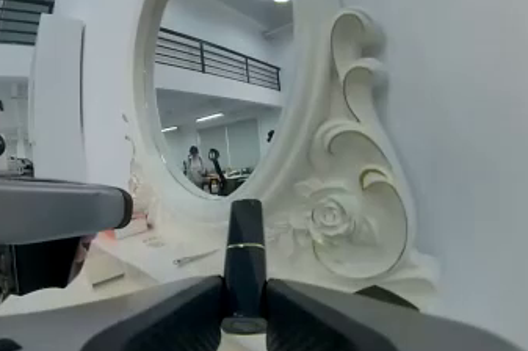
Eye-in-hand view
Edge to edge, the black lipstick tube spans 0.020 meters.
